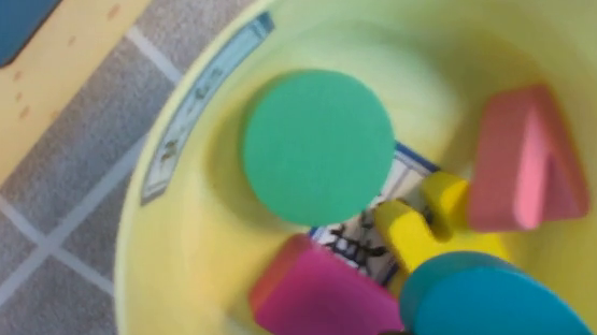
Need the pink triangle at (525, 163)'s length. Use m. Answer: Somewhere around 0.032 meters.
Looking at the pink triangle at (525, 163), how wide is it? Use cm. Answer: Roughly 2.2 centimeters.
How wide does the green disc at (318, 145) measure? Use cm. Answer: 3.3 centimeters, roughly.
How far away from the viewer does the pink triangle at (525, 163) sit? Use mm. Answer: 140 millimeters, roughly.
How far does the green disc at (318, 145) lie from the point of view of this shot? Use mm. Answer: Roughly 139 millimeters from the viewpoint.
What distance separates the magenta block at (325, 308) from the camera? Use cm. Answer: Somewhere near 15.1 centimeters.
